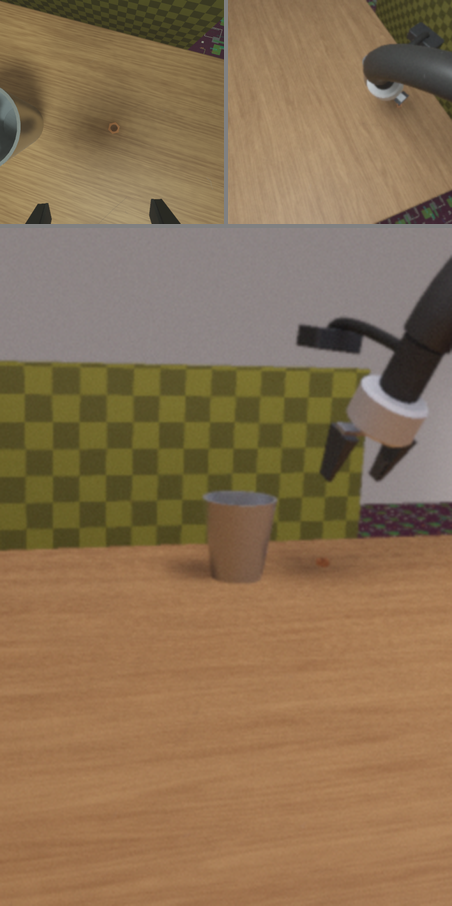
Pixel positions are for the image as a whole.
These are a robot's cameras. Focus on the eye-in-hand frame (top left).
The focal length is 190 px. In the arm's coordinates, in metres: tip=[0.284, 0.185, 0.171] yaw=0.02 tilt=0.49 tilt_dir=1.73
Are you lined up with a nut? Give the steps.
Nut: pixel (114, 131)
Going straight down, the gripper lands at: (104, 167)
Gap right in the image ≈ 0.013 m
Gap up in the image ≈ 0.043 m
Image right, in the arm's axes = (cos(yaw), sin(yaw)) = (cos(0.02), sin(0.02)) = (1.000, 0.020)
Image up, in the arm's axes = (-sin(yaw), cos(yaw)) = (-0.020, 1.000)
Move = gap right · image right + gap up · image up = 0.013 · (1.000, 0.020) + 0.043 · (-0.020, 1.000) = (0.012, 0.043) m
Goal = tip + move = (0.284, 0.185) + (0.012, 0.043) = (0.296, 0.228) m
Length of the move = √(0.012² + 0.043²) = 0.045 m
Lined up (within 0.02 m)? 0.045 ≥ 0.02, so no
